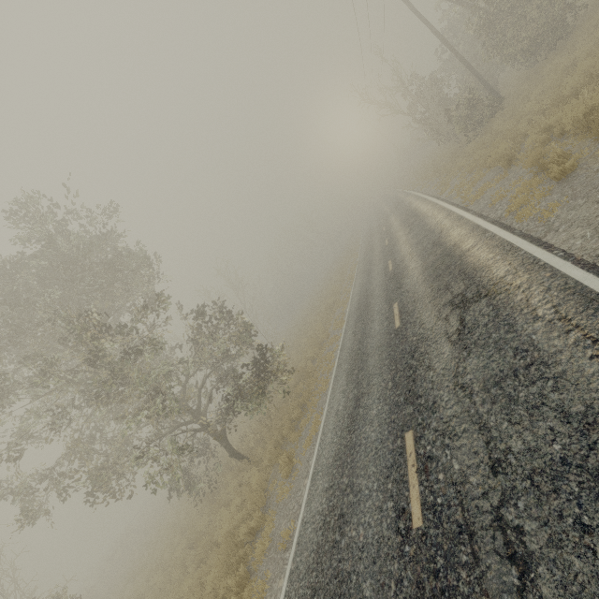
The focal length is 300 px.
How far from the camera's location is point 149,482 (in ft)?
32.1

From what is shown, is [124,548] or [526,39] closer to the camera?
[526,39]

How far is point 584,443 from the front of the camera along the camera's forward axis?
3.09m

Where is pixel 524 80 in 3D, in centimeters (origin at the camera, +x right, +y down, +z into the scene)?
(1227, -1197, 1633)

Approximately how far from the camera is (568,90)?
9.84m

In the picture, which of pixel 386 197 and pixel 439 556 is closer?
pixel 439 556

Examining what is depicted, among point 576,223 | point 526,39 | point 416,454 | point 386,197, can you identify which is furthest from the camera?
point 386,197

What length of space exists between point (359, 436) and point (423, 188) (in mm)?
22149

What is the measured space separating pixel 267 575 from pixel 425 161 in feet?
113

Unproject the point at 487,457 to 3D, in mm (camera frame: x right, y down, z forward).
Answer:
(2421, 2034, 3863)

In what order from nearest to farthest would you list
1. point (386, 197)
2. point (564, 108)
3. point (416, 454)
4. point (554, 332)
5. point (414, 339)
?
point (554, 332)
point (416, 454)
point (414, 339)
point (564, 108)
point (386, 197)

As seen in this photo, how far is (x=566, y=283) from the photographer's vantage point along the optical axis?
4.78 metres

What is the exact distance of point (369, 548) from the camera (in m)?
4.51

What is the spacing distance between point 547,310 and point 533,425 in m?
2.02

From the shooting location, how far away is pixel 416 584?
3545 millimetres

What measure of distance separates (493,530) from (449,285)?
590cm

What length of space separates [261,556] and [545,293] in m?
8.76

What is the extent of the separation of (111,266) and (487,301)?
535 inches

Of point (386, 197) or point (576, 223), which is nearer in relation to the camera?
point (576, 223)

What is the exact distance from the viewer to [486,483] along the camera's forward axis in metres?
3.65

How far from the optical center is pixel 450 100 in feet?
74.9

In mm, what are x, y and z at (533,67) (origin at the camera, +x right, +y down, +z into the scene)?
(12585, -12484, 16141)

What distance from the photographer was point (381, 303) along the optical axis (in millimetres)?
12125
